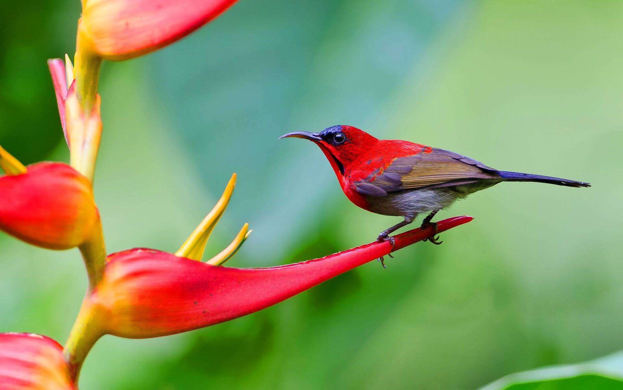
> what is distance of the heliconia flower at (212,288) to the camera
Approximately 296 millimetres.
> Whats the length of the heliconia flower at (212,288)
Around 135 millimetres long.
